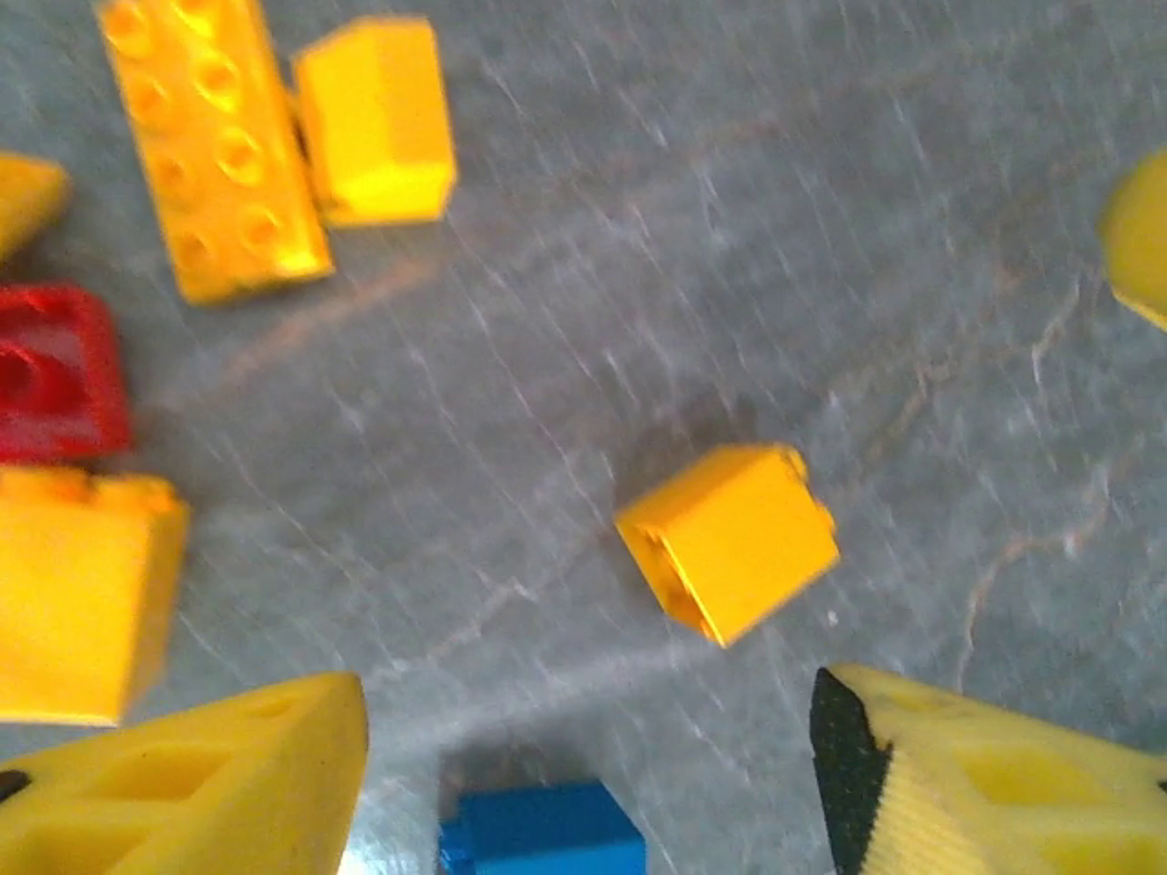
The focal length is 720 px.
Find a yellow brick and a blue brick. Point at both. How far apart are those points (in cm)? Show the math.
Yellow brick: at (730, 542), depth: about 16.7 cm
Blue brick: at (540, 830), depth: about 16.3 cm
Difference in the image plane: about 7.9 cm
Depth difference = 16.7 - 16.3 = 0.4 cm
Total distance = sqrt(difference in the image plane^2 + depth difference^2) = sqrt(7.9^2 + 0.4^2) = 7.9 cm
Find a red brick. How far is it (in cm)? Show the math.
Position in the image: (55, 374)
Opposite edges: (65, 285), (65, 460)
Apparent size = 460 - 285 = 175 px
True size: about 3.3 cm
Distance = focal length * true size / apparent size = 720 * 3.3 / 175 = 13.6 cm
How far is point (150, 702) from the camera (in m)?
0.159
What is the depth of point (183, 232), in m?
0.150
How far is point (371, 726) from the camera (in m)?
0.172
